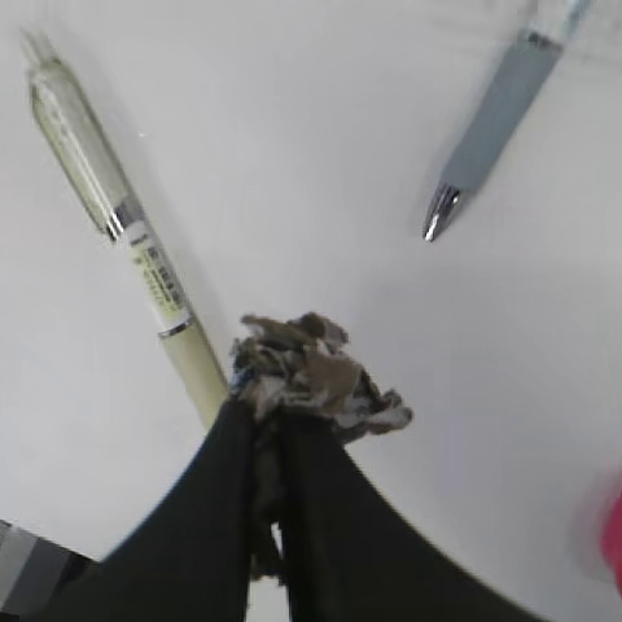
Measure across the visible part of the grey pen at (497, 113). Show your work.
Real size ≈ 1.1 cm
Edge pixels: (481, 104), (517, 125)
Size in the image = √((517 - 481)² + (125 - 104)²) = 42 px
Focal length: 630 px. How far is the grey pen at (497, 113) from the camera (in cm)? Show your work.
Distance = focal length × real size / size in the image = 630 × 1.1 / 42 = 16.5 cm
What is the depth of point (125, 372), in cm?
21.8
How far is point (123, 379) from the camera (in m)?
0.219
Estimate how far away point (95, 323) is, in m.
0.214
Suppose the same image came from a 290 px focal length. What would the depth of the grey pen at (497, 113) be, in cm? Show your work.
Distance = focal length × real size / size in the image = 290 × 1.1 / 42 = 7.6 cm
